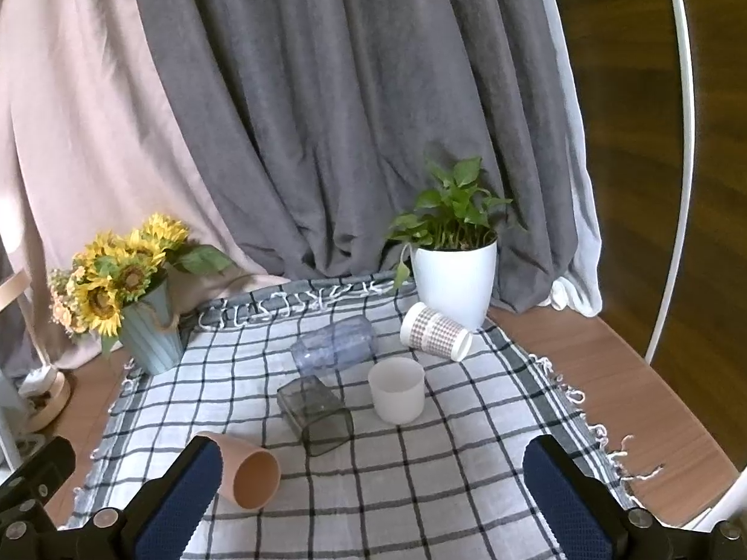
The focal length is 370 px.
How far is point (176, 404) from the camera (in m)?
0.542
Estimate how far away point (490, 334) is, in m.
0.590
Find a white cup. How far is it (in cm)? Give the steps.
Location: (395, 389)
Opposite edges: (392, 357), (406, 424)
Size in pixels = √((406 - 392)² + (424 - 357)²) = 68 px
Real size ≈ 8.6 cm
Distance from the camera = focal length · real size / size in pixels = 370 · 8.6 / 68 = 46.8 cm
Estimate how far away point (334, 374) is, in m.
0.563
